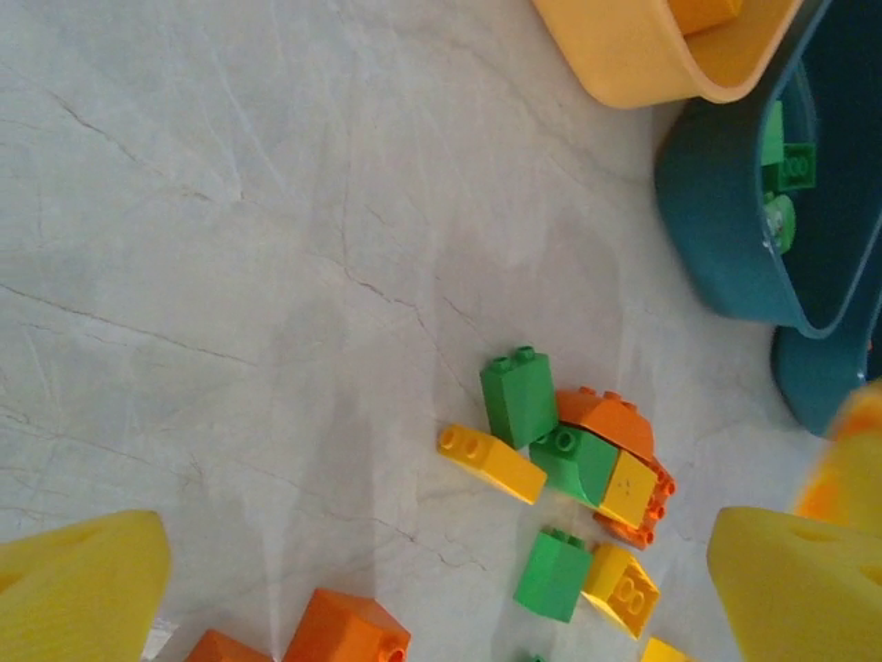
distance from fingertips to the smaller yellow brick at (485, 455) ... 131 mm.
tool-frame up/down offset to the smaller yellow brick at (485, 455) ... 70 mm down.
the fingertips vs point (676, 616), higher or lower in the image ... Higher.
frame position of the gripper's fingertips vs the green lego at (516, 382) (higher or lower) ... Lower.
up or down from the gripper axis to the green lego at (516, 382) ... Down.
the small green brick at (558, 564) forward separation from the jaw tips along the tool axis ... 129 mm.
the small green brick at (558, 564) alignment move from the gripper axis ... 64 mm to the right / 157 mm down.
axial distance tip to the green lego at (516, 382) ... 147 mm.
